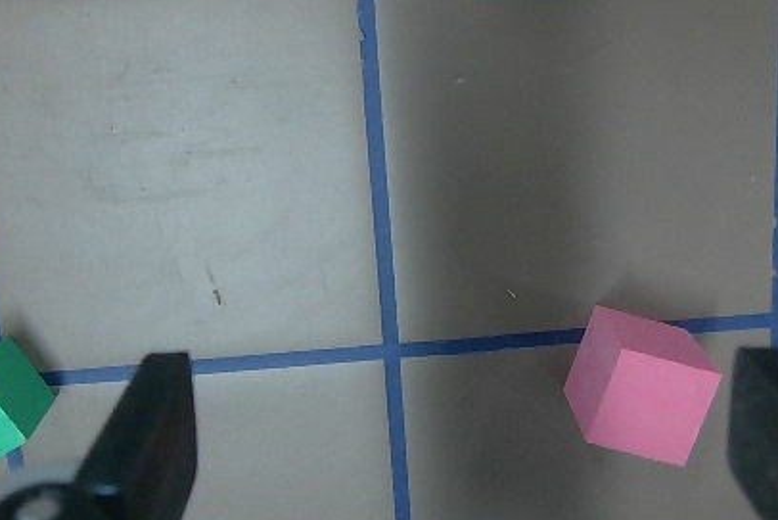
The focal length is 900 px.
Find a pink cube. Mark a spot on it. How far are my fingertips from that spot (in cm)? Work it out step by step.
Where the fingertips would meet: pixel (460, 366), depth ≈ 15.9 cm
Pink cube: pixel (642, 380), depth ≈ 48.8 cm
Ahead = object depth - fingertip depth = 48.8 - 15.9 = 32.9 cm
Right of the fingertips ≈ 12.3 cm
Down from the fingertips ≈ 8.8 cm
Straight-line distance = √(ahead² + right² + down²) = √(32.9² + 12.3² + 8.8²) = 36.2 cm
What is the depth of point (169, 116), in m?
0.510
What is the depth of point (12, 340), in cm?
53.7
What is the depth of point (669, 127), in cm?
52.0
